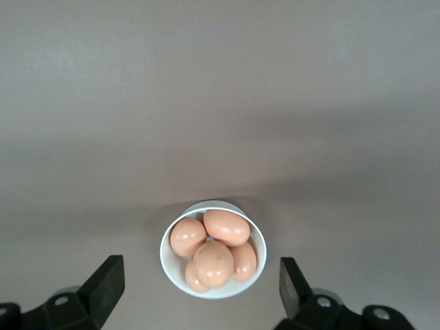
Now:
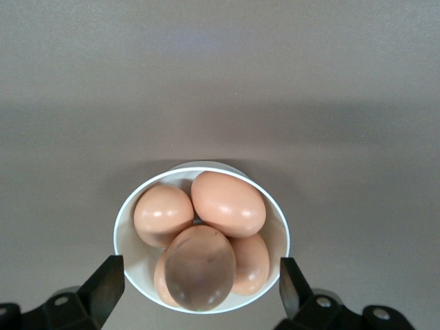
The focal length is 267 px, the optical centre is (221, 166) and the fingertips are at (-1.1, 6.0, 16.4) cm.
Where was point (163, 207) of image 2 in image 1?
[188, 232]
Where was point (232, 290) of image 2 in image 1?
[233, 279]
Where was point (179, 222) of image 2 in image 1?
[198, 240]
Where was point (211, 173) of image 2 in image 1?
[215, 209]
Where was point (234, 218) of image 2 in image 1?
[231, 235]
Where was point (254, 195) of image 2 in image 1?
[241, 220]
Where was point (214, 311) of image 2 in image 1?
[224, 294]
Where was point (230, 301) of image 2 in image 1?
[231, 286]
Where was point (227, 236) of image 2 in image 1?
[228, 245]
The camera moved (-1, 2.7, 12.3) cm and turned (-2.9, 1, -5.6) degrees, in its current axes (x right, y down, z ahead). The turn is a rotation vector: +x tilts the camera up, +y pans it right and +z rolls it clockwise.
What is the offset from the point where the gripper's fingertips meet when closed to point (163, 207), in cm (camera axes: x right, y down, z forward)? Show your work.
Same point in image 1: (188, 232)
Lens distortion: small
Without the rotation = (188, 232) rotated by (2.9, -1, 5.6) degrees = (178, 214)
Parallax in x = 178 - 163 = 15 px
Pixels from centre = 178 - 221 = -43 px
Depth = (focal length × move right - pixels from centre × move ahead) / parallax = (267 × (-1) - (-43) × 12.3) / 15 = (-267 - (-528.9)) / 15 = 261.9 / 15 = 17.5 cm
Right of the camera = (x - centre x) × depth / focal length = (163 - 221) × 17.5 / 267 = -3.8 cm
Down from the camera = (y - centre y) × depth / focal length = (207 - 166) × 17.5 / 267 = 2.7 cm
From the fingertips = (right, down, depth) - fingertips = (-3.8, 2.7, 17.5) - (-1.1, 6.0, 16.4) = (-2.7, -3.3, 1.1) cm
Between the fingers? no
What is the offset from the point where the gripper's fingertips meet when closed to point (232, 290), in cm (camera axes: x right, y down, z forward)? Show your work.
Same point in image 1: (233, 279)
Lens distortion: small
Without the rotation = (233, 279) rotated by (2.9, -1, 5.6) degrees = (218, 264)
Parallax in y = 264 - 290 = -26 px
Pixels from centre = 264 - 166 = 98 px
Depth = (focal length × move down - pixels from centre × move ahead) / parallax = (267 × 2.7 - 98 × 12.3) / (-26) = (720.9 - 1205.4) / (-26) = -484.5 / (-26) = 18.6 cm
Right of the camera = (x - centre x) × depth / focal length = (232 - 221) × 18.6 / 267 = 0.8 cm
Down from the camera = (y - centre y) × depth / focal length = (290 - 166) × 18.6 / 267 = 8.6 cm
From the fingertips = (right, down, depth) - fingertips = (0.8, 8.6, 18.6) - (-1.1, 6.0, 16.4) = (1.9, 2.6, 2.2) cm
Between the fingers? no
